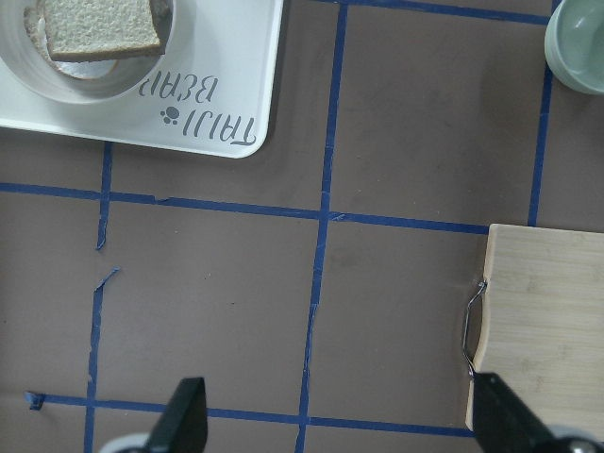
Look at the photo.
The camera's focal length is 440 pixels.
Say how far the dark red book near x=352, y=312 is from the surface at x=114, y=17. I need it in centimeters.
There isn't a dark red book in this view.
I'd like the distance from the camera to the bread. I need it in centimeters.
Somewhere near 43.4 cm.
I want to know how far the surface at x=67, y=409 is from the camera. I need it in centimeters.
I'd say 50.0 cm.
